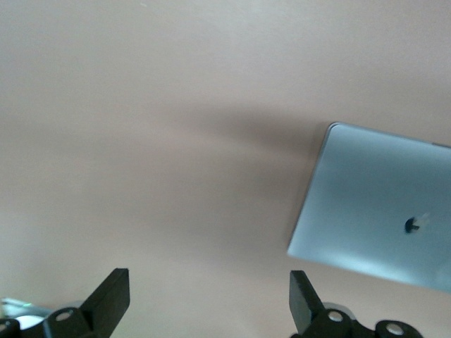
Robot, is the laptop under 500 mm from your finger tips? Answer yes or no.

yes

